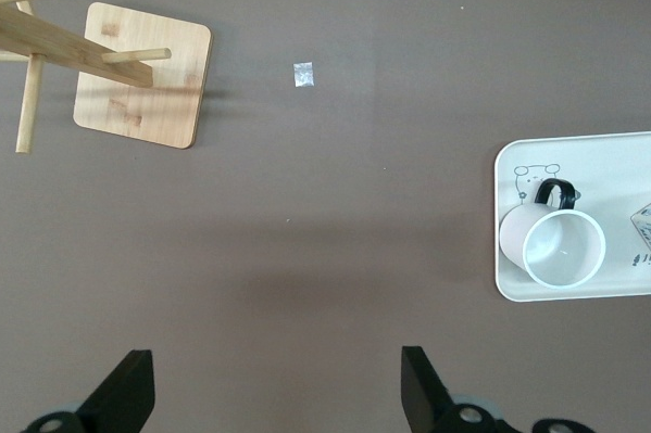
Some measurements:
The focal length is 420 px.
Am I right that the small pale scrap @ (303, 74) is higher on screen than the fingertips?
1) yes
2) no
1
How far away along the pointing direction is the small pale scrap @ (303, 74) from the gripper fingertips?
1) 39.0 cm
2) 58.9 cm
1
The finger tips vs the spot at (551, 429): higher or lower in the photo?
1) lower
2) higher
2
